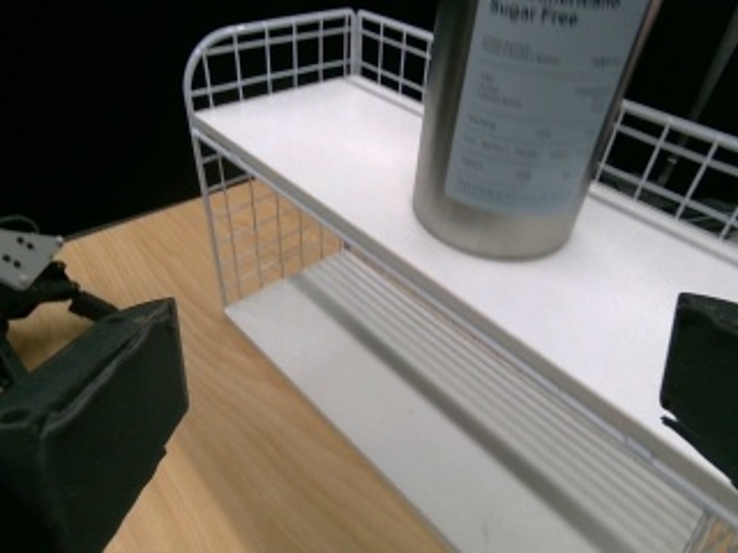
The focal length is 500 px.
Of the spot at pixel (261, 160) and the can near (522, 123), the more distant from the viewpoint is the spot at pixel (261, 160).
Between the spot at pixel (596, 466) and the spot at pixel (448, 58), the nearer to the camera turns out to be the spot at pixel (448, 58).
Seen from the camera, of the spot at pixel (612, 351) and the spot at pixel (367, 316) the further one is the spot at pixel (367, 316).
